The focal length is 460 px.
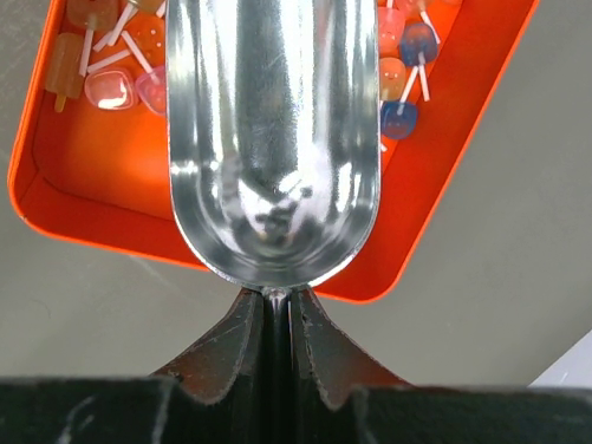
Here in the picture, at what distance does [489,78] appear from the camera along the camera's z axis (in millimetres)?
220

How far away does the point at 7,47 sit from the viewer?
20.1 cm

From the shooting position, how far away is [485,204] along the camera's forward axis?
0.320 m

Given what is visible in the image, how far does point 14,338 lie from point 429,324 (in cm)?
27.4

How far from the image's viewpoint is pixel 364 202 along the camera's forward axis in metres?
0.129

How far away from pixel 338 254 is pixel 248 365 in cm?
5.2

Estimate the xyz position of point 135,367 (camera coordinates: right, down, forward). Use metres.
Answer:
(-0.099, 0.090, 0.283)

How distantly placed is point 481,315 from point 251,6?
1.029 ft

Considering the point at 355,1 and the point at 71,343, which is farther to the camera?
the point at 71,343

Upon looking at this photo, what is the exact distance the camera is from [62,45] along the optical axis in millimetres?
200

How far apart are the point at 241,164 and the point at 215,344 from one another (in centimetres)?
5.6

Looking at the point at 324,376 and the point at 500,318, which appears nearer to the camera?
the point at 324,376

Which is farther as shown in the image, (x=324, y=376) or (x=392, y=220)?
(x=392, y=220)

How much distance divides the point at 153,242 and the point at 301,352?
138mm

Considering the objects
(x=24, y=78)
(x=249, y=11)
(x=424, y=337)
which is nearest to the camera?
(x=249, y=11)

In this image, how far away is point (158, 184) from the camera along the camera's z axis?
24.0 cm

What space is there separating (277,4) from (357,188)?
0.055m

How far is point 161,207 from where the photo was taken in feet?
0.801

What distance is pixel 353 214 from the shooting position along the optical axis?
0.129 metres

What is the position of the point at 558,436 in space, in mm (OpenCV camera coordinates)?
(18, 15, 31)

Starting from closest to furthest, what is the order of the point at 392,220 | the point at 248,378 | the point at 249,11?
1. the point at 248,378
2. the point at 249,11
3. the point at 392,220

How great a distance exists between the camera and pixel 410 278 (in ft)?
1.064

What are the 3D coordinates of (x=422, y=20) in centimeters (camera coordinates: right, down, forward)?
(6.9, -10.9, 25.1)
